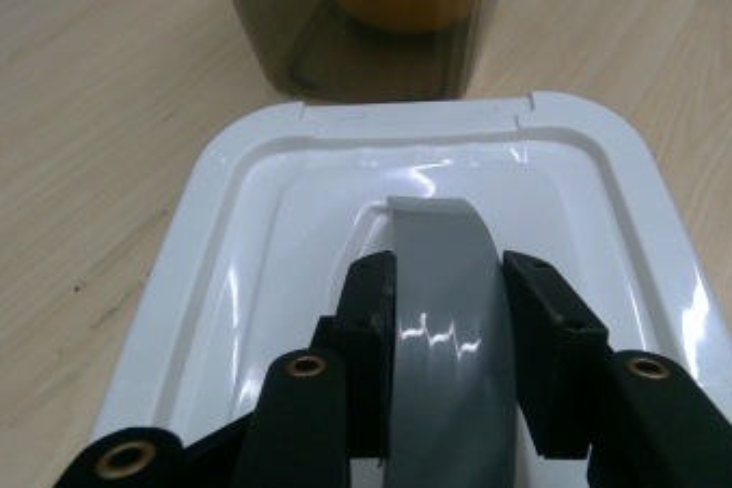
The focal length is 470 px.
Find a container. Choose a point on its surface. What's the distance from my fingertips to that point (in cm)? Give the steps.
Where the fingertips would meet: at (445, 290), depth: about 11.4 cm
Container: at (346, 50), depth: about 24.5 cm
Forward = object depth - fingertip depth = 24.5 - 11.4 = 13.1 cm
Right of the fingertips: about -4.1 cm
Down from the fingertips: about -11.7 cm
Straight-line distance = sqrt(forward^2 + right^2 + down^2) = sqrt(13.1^2 + (-4.1)^2 + (-11.7)^2) = 18.0 cm
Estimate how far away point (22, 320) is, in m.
0.213
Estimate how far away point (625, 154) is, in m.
0.164
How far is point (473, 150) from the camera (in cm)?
17.7
